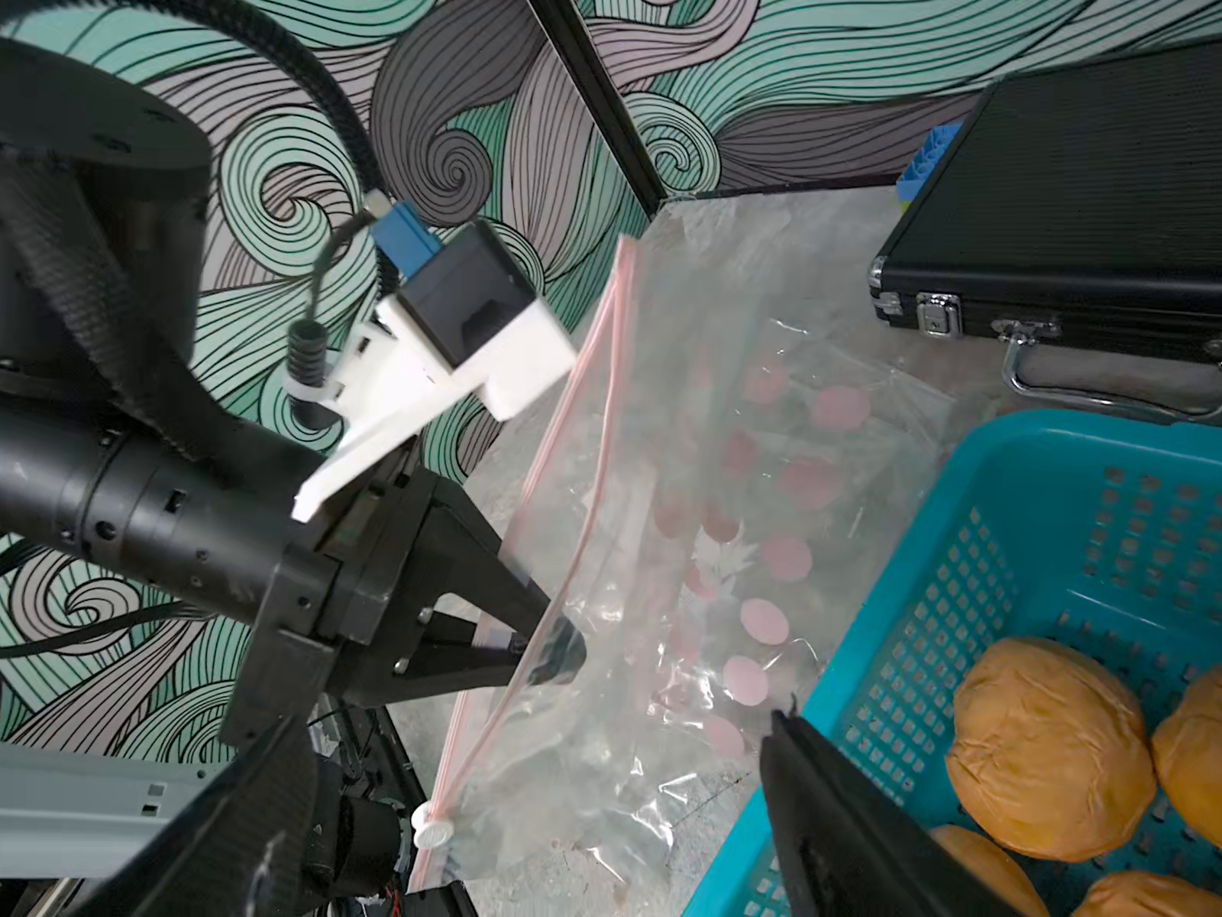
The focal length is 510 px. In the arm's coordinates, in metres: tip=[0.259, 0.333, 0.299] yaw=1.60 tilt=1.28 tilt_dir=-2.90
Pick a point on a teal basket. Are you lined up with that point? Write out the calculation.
Teal basket: at (1084, 536)
Spot straight below the gripper: (856, 895)
Error right in the picture ~ 0.163 m
Error up in the picture ~ 0.124 m
Picture right, in the arm's axes = (cos(yaw), sin(yaw)) = (cos(1.60), sin(1.60)) = (-0.029, 1.000)
Picture up, in the arm's axes = (-sin(yaw), cos(yaw)) = (-1.000, -0.029)
Move = error right * picture right + error up * picture up = 0.163 * (-0.029, 1.000) + 0.124 * (-1.000, -0.029) = (-0.129, 0.159) m
Goal = tip + move = (0.259, 0.333) + (-0.129, 0.159) = (0.130, 0.492) m
Length of the move = sqrt((-0.129)**2 + 0.159**2) = 0.205 m
Lined up (within 0.02 m)? 0.205 >= 0.02, so no
